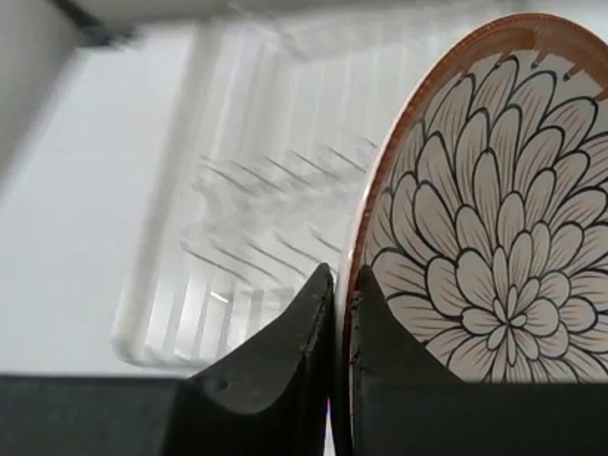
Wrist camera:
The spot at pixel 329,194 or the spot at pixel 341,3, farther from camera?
spot at pixel 341,3

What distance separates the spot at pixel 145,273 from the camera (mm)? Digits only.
622

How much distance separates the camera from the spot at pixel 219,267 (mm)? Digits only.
579

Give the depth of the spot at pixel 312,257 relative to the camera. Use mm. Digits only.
531

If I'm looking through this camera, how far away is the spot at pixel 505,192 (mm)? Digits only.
194

